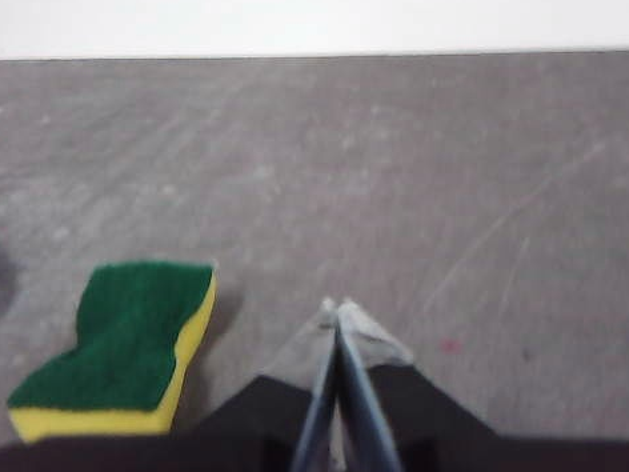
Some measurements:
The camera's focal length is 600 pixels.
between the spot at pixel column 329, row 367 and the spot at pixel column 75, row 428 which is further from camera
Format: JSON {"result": "spot at pixel column 75, row 428"}
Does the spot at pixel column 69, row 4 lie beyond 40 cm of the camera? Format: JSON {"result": true}
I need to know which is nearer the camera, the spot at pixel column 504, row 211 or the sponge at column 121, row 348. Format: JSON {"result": "sponge at column 121, row 348"}
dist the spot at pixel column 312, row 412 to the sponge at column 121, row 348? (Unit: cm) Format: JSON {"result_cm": 21.1}
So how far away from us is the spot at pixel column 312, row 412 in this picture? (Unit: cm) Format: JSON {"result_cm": 9.3}
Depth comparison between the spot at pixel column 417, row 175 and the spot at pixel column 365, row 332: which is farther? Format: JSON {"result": "spot at pixel column 417, row 175"}
